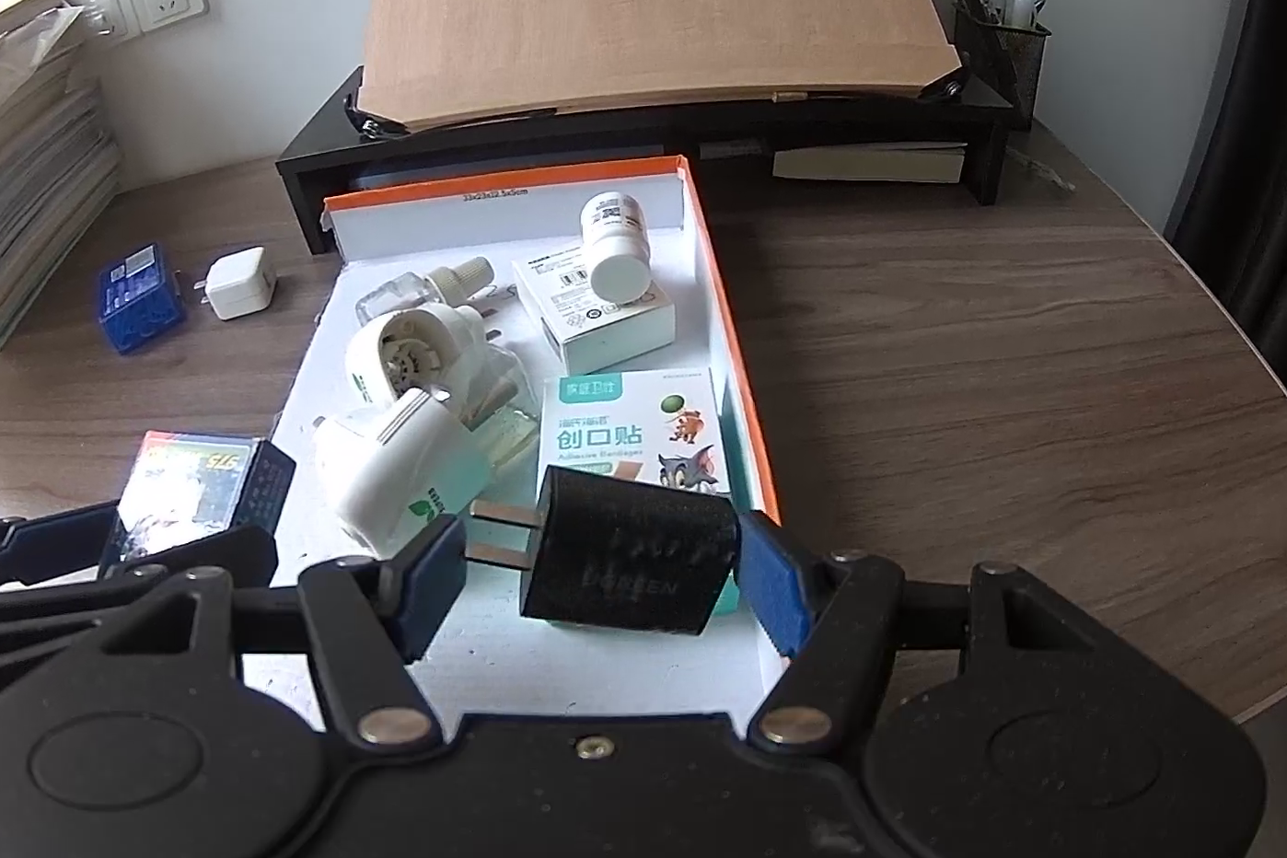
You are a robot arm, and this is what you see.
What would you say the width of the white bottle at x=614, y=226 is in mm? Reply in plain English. That'd be about 30 mm.
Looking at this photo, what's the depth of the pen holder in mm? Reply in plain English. Close to 471 mm.
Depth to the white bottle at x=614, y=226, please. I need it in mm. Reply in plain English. Estimated at 318 mm.
